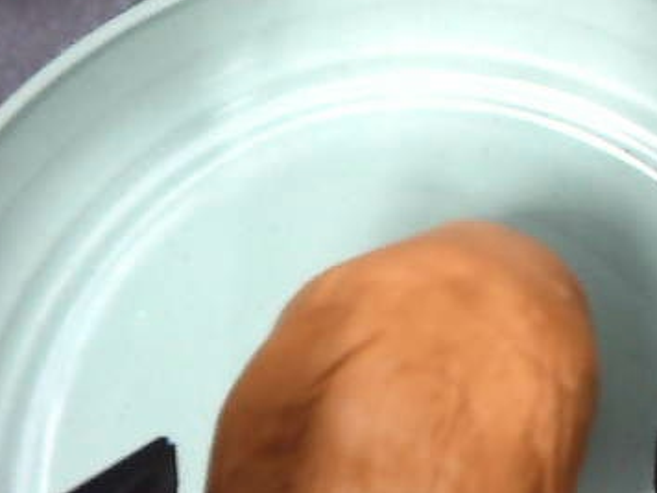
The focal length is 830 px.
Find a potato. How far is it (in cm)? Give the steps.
Pixel: (403, 431)
Endpoints: (213, 451), (574, 492)
Size in the image = sqrt((574 - 213)^2 + (492 - 451)^2) = 363 px
Physical size ≈ 4.5 cm
Depth = focal length * physical size / size in the image = 830 * 4.5 / 363 = 10.3 cm
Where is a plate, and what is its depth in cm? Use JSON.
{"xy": [320, 100], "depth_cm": 16.0}
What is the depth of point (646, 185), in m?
0.148
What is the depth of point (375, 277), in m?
0.107
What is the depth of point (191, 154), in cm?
16.3
